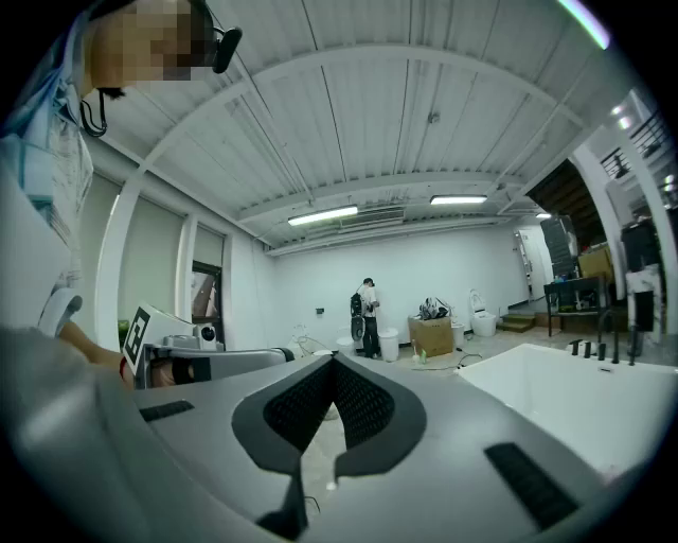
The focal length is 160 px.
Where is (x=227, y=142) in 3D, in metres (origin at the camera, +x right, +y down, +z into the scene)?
(-1.185, -1.469, 1.255)

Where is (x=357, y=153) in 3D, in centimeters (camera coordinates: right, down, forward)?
(29.3, -154.8, 172.1)

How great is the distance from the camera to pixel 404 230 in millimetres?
3223

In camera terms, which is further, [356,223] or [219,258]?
[356,223]

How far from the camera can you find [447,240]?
340.5cm

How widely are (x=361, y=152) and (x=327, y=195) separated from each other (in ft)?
2.59

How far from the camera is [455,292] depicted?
10.440 feet

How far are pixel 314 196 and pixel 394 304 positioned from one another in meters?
2.72

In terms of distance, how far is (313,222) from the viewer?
3.29 meters

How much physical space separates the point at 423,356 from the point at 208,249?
397.6 cm

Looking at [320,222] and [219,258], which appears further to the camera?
[320,222]

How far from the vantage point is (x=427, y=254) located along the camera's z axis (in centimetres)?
343.7

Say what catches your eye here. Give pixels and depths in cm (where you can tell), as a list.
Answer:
- tub (572, 397)
- person (368, 319): 298.8 cm

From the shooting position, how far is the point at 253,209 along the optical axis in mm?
2454

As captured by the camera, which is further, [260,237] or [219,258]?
[260,237]

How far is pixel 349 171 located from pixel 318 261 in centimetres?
222.5

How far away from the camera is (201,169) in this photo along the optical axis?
146.0 centimetres

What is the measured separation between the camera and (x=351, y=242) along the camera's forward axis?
3783mm
